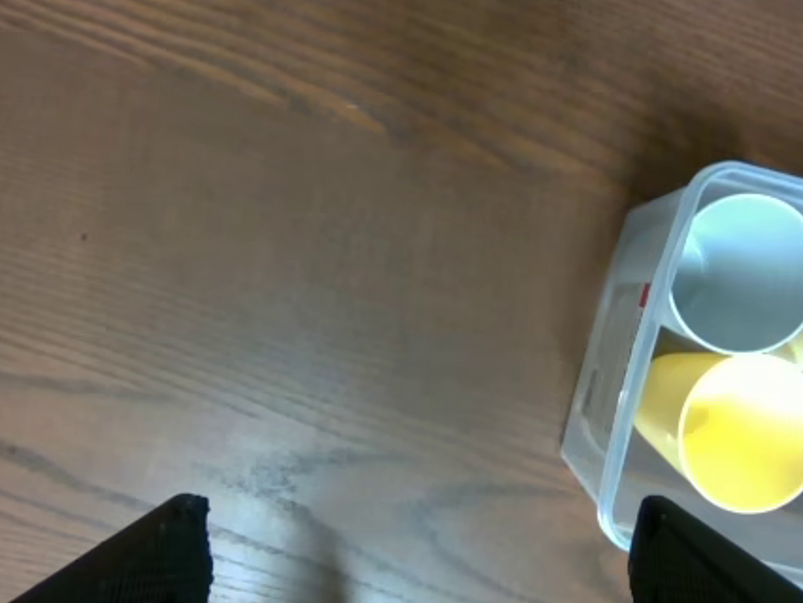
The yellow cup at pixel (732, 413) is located 28.4 cm from the end effector's fingertips.
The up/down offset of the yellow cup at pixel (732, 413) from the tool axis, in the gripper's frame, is 11.8 cm down.
